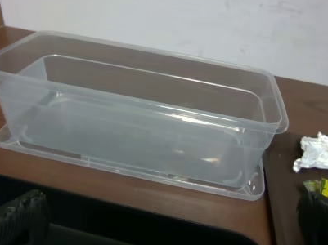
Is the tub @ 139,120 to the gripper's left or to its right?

left

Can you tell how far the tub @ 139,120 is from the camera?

26.3 cm

